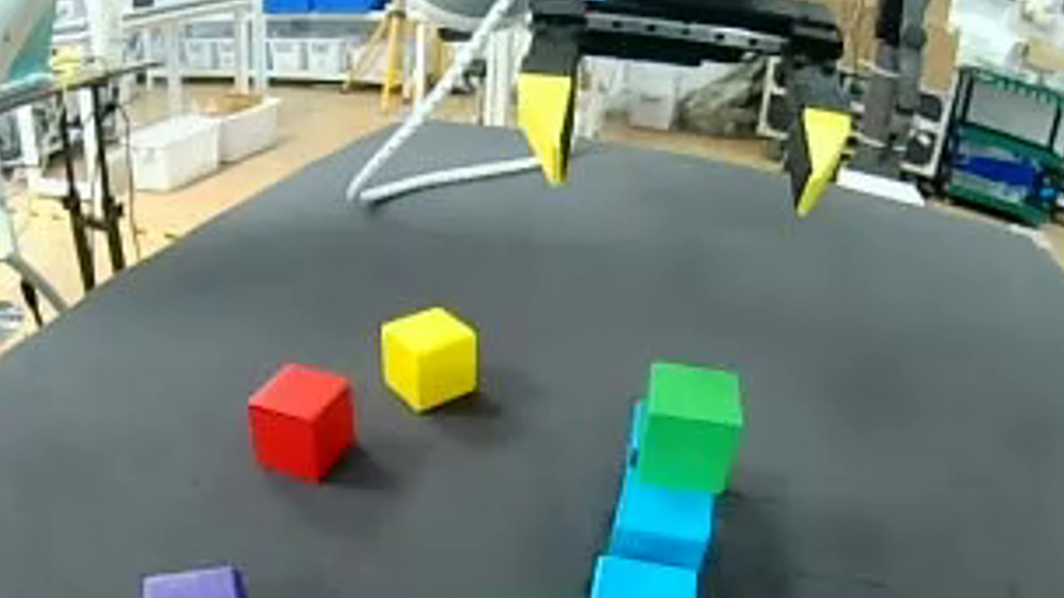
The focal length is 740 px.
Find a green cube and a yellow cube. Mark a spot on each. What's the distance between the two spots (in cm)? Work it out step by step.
Green cube: at (691, 414), depth ≈ 22.7 cm
Yellow cube: at (425, 344), depth ≈ 30.1 cm
Gap across the image ≈ 10.3 cm
Depth gap = 30.1 − 22.7 = 7.4 cm
Distance = √(gap across the image² + depth gap²) = √(10.3² + 7.4²) = 12.7 cm
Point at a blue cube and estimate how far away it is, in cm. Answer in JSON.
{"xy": [621, 582], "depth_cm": 20.5}
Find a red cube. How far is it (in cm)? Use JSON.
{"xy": [302, 414], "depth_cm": 25.2}
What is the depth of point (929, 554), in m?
0.265
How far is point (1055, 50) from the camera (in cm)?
349.0
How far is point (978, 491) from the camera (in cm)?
30.1
